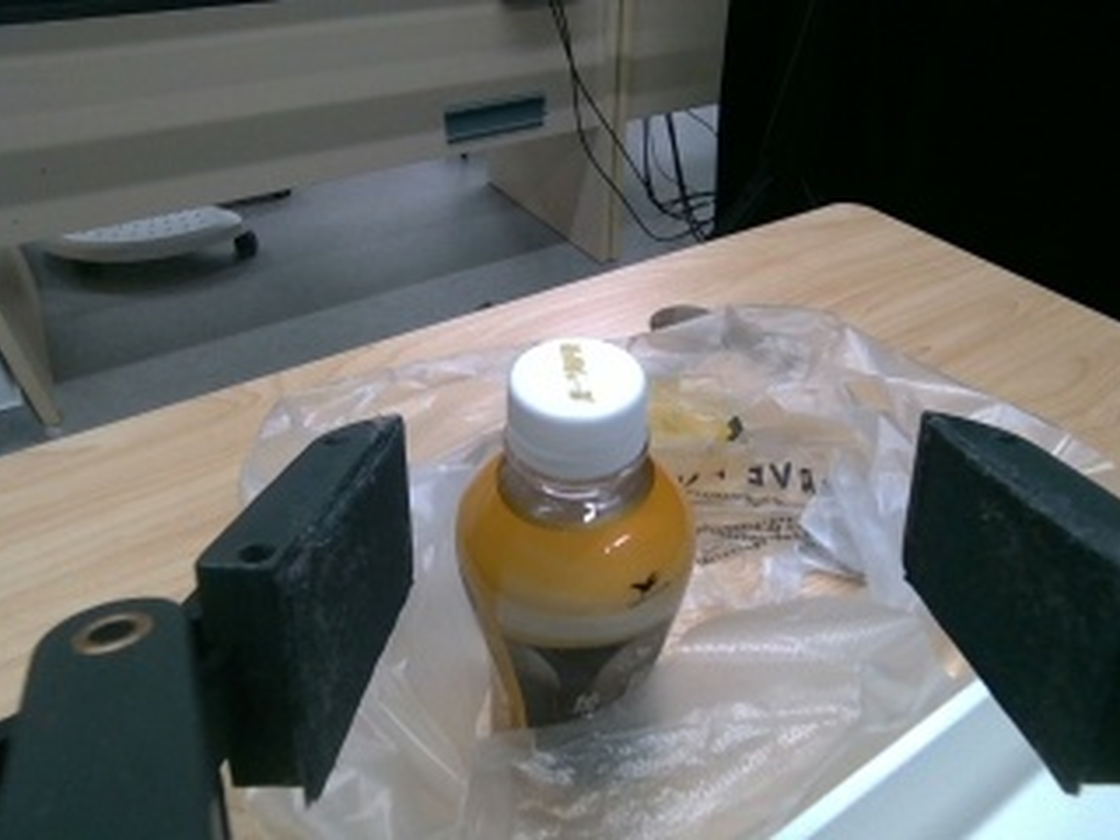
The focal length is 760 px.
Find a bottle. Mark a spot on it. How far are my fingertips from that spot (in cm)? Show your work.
Where the fingertips would meet: pixel (646, 470), depth: about 11.4 cm
Bottle: pixel (572, 512), depth: about 16.4 cm
Forward = object depth - fingertip depth = 16.4 - 11.4 = 5.0 cm
Right of the fingertips: about -1.2 cm
Down from the fingertips: about 1.2 cm
Straight-line distance = sqrt(forward^2 + right^2 + down^2) = sqrt(5.0^2 + (-1.2)^2 + 1.2^2) = 5.3 cm
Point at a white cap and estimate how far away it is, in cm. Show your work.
Pixel: (579, 379)
Edges: (509, 409), (645, 409)
Span in the image = 645 - 509 = 136 px
True span: about 2.8 cm
Distance from the camera = focal length * true span / span in the image = 760 * 2.8 / 136 = 15.6 cm
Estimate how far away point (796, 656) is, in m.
0.181
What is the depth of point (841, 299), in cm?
51.8
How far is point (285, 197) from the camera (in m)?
2.042
